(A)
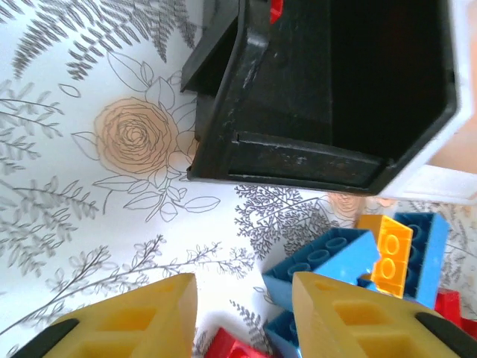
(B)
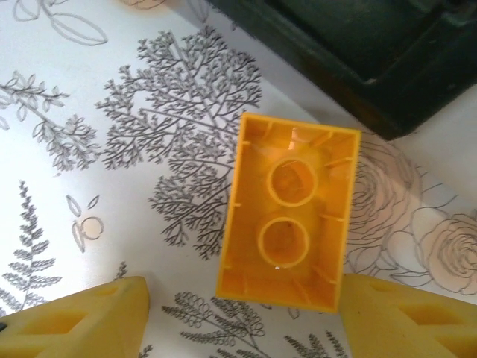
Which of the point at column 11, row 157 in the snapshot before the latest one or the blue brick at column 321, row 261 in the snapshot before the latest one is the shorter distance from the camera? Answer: The point at column 11, row 157 in the snapshot before the latest one
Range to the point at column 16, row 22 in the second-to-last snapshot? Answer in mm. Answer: 128 mm
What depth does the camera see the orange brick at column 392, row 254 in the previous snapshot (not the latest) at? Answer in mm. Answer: 191 mm
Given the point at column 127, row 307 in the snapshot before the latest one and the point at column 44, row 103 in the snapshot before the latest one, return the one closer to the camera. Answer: The point at column 127, row 307 in the snapshot before the latest one
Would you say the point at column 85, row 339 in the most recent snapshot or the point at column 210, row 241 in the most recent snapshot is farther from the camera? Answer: The point at column 210, row 241 in the most recent snapshot
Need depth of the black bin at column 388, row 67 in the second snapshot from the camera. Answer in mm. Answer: 63 mm
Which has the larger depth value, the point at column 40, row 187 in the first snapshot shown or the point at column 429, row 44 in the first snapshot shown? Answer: The point at column 429, row 44 in the first snapshot shown
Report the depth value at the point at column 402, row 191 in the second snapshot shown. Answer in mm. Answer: 99 mm
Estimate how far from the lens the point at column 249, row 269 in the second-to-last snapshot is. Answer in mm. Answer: 168 mm
